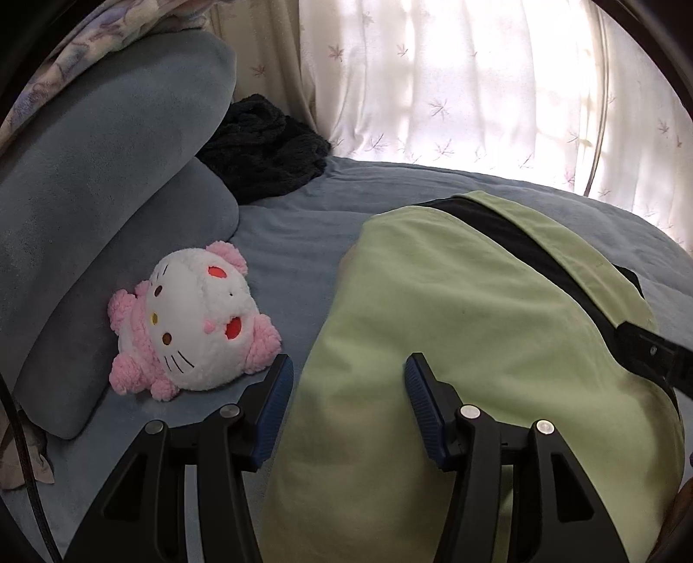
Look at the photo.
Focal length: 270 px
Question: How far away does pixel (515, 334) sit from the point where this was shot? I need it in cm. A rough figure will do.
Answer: It's roughly 11 cm from the lens.

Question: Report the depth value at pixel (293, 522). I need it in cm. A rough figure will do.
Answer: Maybe 8 cm.

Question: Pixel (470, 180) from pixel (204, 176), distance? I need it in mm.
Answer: 635 mm

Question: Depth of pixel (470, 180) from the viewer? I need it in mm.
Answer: 609 mm, roughly.

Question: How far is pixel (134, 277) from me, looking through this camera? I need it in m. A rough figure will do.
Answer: Roughly 0.27 m.

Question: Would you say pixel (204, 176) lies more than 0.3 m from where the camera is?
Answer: Yes.

